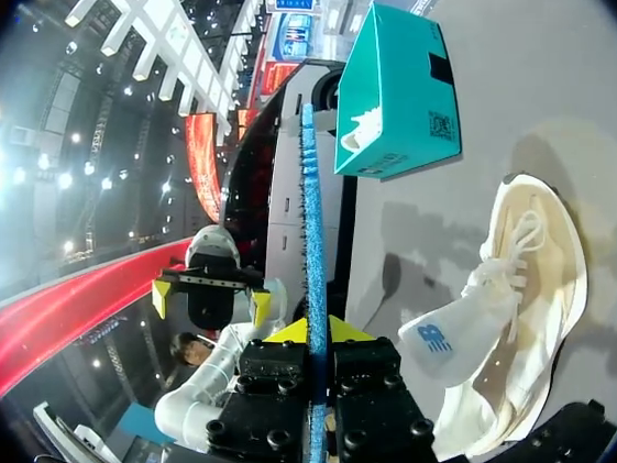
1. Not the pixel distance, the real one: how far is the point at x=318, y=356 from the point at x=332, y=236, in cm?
About 259.0 centimeters apart.
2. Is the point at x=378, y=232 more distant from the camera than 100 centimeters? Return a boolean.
False
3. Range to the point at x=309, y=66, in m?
Depth: 2.436 meters.
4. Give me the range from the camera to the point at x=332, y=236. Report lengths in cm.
Estimated at 265.5 centimeters.
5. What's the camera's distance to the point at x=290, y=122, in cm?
I'd say 244.7 centimeters.
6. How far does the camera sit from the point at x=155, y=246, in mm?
Approximately 5296 millimeters.
